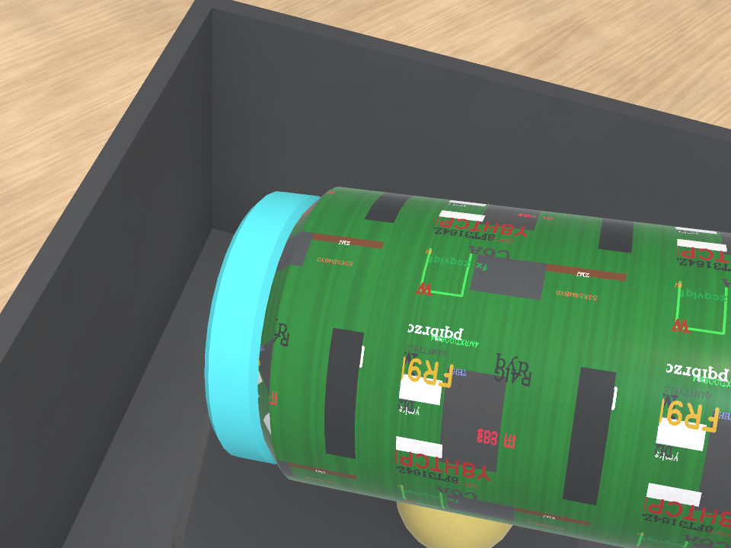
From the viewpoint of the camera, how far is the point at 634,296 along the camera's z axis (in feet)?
0.692

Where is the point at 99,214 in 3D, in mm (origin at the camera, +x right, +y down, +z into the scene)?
(-76, -17, 263)

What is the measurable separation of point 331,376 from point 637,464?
0.073m

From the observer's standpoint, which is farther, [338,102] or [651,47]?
[651,47]

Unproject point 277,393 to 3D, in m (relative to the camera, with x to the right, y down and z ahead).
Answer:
(-0.022, 0.030, 0.227)

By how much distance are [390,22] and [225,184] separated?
0.187m

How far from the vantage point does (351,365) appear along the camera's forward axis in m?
0.220

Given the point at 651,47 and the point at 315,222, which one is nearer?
the point at 315,222

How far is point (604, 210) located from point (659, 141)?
3.9 cm

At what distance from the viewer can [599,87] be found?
51.0 centimetres

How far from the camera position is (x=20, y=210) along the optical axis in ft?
1.329

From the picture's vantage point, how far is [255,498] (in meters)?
0.289

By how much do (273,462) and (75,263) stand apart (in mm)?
78

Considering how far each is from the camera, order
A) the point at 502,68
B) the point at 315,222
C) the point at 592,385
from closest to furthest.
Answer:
the point at 592,385 < the point at 315,222 < the point at 502,68

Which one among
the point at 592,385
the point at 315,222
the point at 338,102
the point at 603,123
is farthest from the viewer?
the point at 338,102

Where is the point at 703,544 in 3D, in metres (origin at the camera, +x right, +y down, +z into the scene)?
(0.078, 0.063, 0.214)

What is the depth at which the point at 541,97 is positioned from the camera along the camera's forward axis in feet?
1.027

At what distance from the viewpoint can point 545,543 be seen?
32.4 cm

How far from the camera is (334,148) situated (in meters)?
0.354

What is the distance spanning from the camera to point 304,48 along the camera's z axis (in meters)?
0.321

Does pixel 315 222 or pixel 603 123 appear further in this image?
pixel 603 123

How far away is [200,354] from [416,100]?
132 millimetres

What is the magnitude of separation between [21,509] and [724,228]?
0.256 meters
